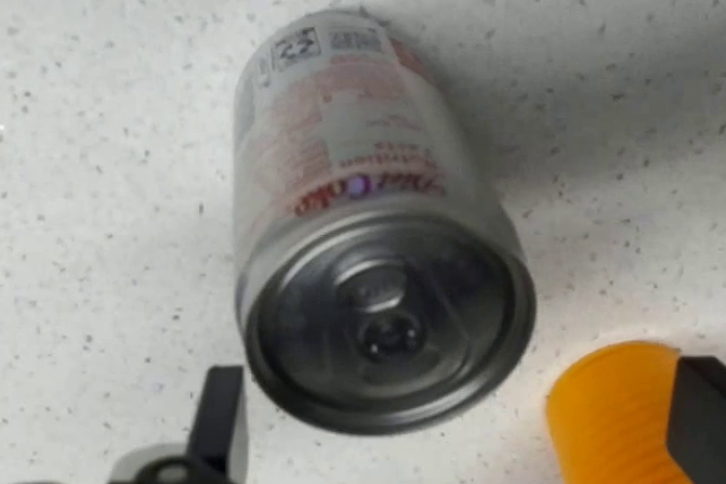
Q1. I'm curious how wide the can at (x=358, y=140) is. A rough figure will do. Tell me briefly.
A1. The can at (x=358, y=140) has a width of 0.05 m.

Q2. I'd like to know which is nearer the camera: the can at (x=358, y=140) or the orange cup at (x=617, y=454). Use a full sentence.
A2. Of the two, the can at (x=358, y=140) and the orange cup at (x=617, y=454), the one nearest the camera is the can.

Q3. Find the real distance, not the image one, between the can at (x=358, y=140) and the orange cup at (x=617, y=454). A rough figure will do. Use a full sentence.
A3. Between the can at (x=358, y=140) and the orange cup at (x=617, y=454), the distance is 0.16 m.

